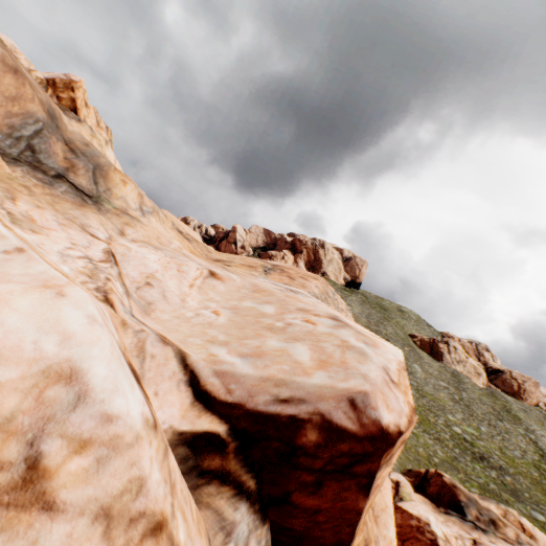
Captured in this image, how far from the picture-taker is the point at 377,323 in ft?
261

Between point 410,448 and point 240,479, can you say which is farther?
point 410,448

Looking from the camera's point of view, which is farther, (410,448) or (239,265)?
(410,448)

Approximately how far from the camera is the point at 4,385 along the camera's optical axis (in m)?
2.46

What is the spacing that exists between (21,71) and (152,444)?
492 inches

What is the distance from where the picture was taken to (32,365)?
2.65 m

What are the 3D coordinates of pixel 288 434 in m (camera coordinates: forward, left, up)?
(5.71, -0.25, -2.82)

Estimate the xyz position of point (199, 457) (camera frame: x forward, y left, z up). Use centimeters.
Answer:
(519, 120, -300)

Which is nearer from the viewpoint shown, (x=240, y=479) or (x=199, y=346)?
(x=240, y=479)

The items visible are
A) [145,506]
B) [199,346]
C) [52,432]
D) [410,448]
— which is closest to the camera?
[52,432]

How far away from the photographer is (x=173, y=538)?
2983 millimetres

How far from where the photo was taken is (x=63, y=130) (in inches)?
477

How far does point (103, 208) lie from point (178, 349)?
727cm

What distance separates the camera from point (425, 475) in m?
28.9

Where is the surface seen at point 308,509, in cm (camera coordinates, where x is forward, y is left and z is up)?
(602, -63, -437)

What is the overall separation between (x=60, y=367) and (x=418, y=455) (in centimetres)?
4240

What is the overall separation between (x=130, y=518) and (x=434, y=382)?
6748 centimetres

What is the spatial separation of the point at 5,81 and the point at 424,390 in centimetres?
6083

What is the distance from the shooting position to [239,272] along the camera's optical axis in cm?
1383

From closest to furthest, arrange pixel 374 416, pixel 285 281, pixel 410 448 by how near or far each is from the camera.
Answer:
pixel 374 416 → pixel 285 281 → pixel 410 448

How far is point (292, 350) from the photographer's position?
7199 millimetres

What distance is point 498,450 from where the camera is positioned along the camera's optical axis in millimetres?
44512

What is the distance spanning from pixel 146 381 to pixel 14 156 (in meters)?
8.68
